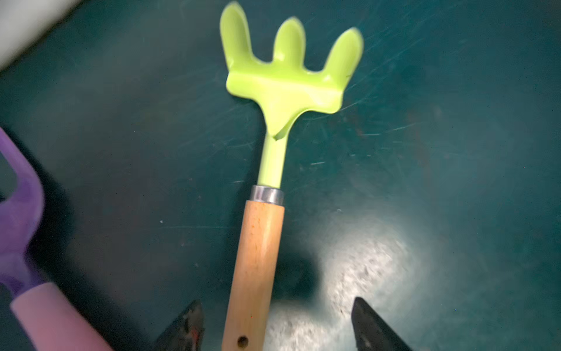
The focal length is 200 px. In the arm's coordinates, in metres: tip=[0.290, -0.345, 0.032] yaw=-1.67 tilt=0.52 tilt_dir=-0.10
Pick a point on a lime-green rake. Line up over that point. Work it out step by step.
Lime-green rake: pixel (285, 91)
Where the gripper would land: (277, 276)
Offset right in the picture ≈ 0.005 m
Offset up in the picture ≈ 0.104 m
Picture right, in the arm's axes = (cos(yaw), sin(yaw)) = (cos(-1.67), sin(-1.67)) = (-0.099, -0.995)
Picture up, in the arm's axes = (-sin(yaw), cos(yaw)) = (0.995, -0.099)
Move = offset right * picture right + offset up * picture up = 0.005 * (-0.099, -0.995) + 0.104 * (0.995, -0.099) = (0.103, -0.015) m
Target = tip + move = (0.290, -0.345) + (0.103, -0.015) = (0.393, -0.360) m
Distance to move = sqrt(0.103^2 + (-0.015)^2) = 0.104 m
Lined up before moving (within 0.02 m)? 0.104 >= 0.02, so no
